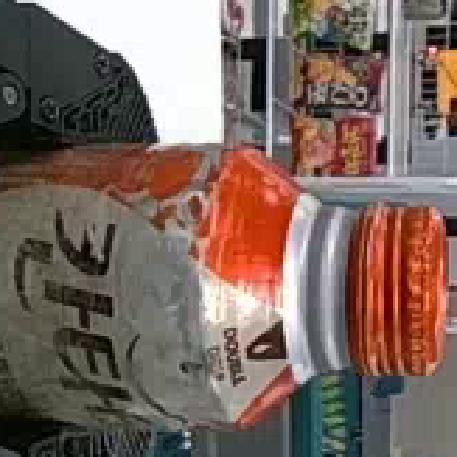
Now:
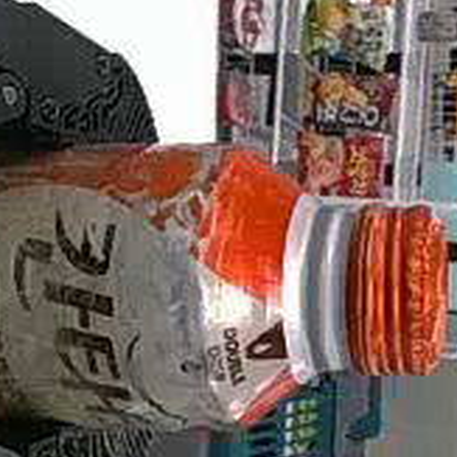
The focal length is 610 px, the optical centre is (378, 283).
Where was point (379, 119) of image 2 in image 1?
[369, 98]
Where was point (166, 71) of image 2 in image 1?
[177, 58]
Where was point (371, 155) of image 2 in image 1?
[363, 135]
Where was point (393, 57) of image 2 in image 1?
[380, 36]
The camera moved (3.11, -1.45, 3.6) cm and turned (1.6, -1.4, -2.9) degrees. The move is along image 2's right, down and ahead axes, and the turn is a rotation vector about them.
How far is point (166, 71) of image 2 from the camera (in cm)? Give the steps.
Same point in image 1: (177, 58)
Lens distortion: small
Without the rotation = (177, 58) rotated by (-1.6, 1.4, 2.9) degrees = (206, 69)
Shift in x = 206 - 166 = 40 px
Pixels from centre = 206 - 378 = -172 px
Depth = (focal length * move right - pixels from centre * move ahead) / shift = (610 * 3.11 - (-172) * 3.6) / 40 = (1897.1 - (-619.2)) / 40 = 2516.3 / 40 = 62.9 cm
